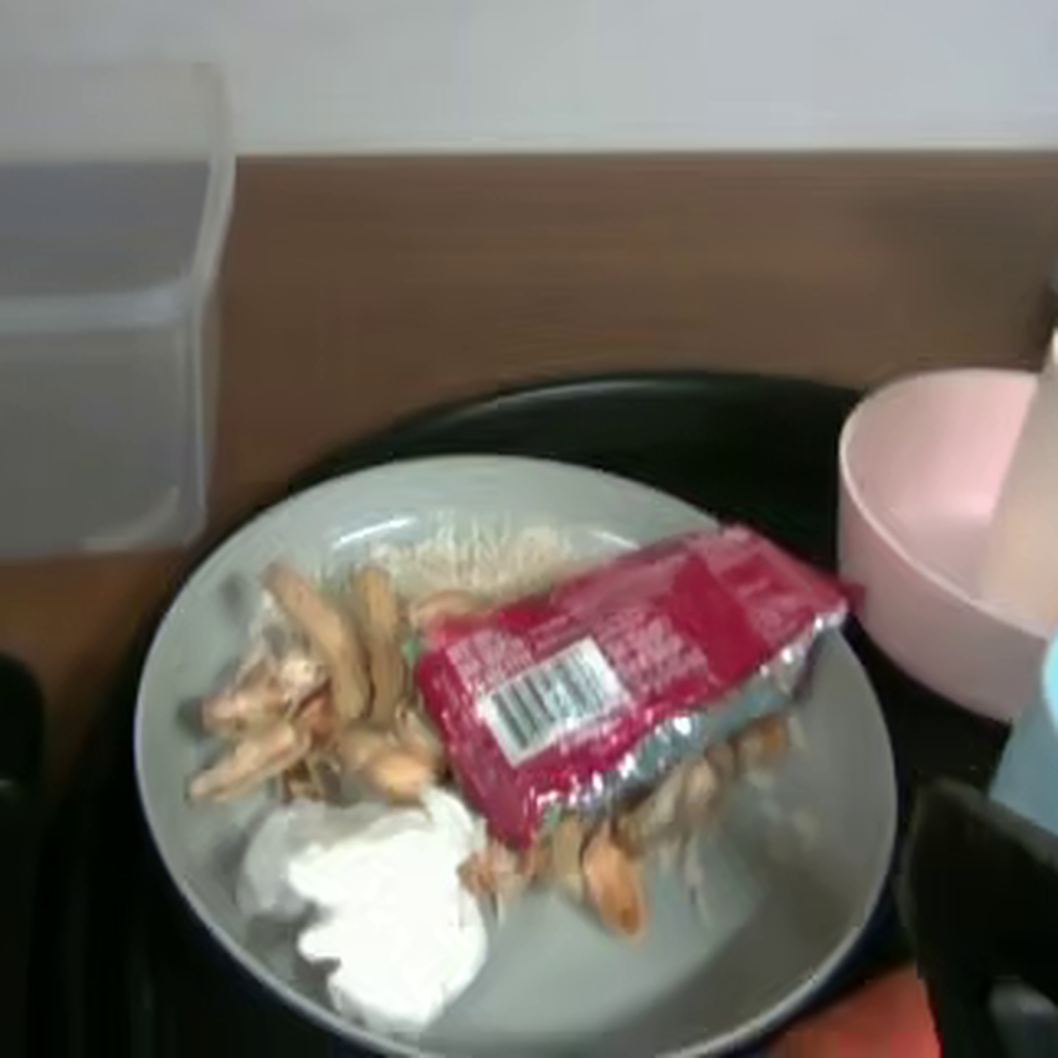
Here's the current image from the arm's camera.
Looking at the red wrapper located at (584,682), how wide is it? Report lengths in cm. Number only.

5.1

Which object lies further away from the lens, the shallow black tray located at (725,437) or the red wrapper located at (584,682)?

shallow black tray

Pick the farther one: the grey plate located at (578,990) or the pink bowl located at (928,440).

pink bowl

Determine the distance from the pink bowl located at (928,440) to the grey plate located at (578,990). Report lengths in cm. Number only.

20.4

